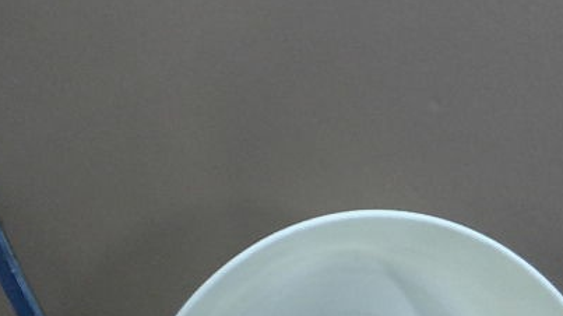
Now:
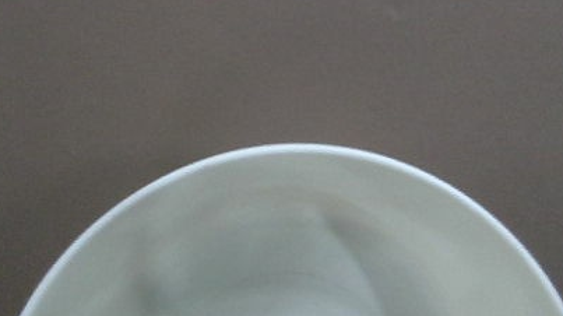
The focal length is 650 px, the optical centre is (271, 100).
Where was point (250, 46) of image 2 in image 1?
[311, 125]
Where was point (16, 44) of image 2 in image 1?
[107, 120]
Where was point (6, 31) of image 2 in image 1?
[99, 109]
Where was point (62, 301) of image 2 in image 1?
out of view
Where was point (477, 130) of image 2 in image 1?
[511, 203]
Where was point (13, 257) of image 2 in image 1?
[103, 310]
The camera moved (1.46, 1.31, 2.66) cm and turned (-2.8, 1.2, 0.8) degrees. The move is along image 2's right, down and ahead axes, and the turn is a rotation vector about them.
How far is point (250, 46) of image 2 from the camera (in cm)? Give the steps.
Same point in image 1: (311, 125)
Lens distortion: small
Without the rotation = (311, 125) rotated by (2.8, -1.2, -0.8) degrees = (297, 93)
Shift in x = 297 - 250 = 47 px
Pixels from centre = 297 - 271 = 26 px
Depth = (focal length * move right - pixels from centre * move ahead) / shift = (650 * 1.46 - 26 * 2.66) / 47 = (949 - 69.16) / 47 = 879.84 / 47 = 18.7 cm
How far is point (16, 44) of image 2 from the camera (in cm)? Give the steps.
Same point in image 1: (107, 120)
Lens distortion: small
Without the rotation = (107, 120) rotated by (2.8, -1.2, -0.8) degrees = (93, 91)
Shift in x = 93 - 16 = 77 px
Pixels from centre = 93 - 271 = -178 px
Depth = (focal length * move right - pixels from centre * move ahead) / shift = (650 * 1.46 - (-178) * 2.66) / 77 = (949 - (-473.48)) / 77 = 1422.48 / 77 = 18.5 cm
